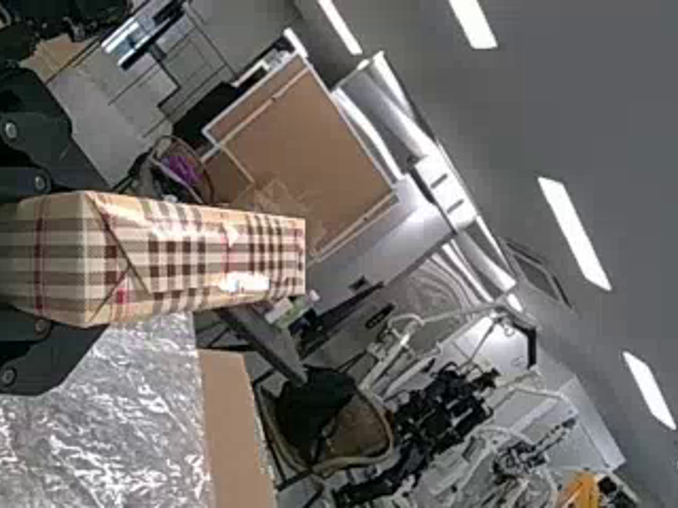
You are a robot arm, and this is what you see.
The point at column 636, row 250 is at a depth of 3512 millimetres.
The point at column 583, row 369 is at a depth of 6572 millimetres.
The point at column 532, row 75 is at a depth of 3024 millimetres.
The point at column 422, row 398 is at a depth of 2950 millimetres.
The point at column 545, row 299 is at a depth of 5962 millimetres.
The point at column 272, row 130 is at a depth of 3416 millimetres.
